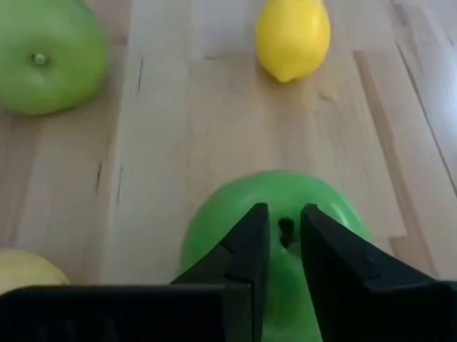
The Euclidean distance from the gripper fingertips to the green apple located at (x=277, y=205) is 0.4 in.
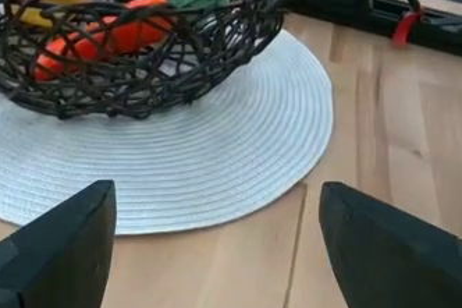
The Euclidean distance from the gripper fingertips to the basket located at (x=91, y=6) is 6.4 in.
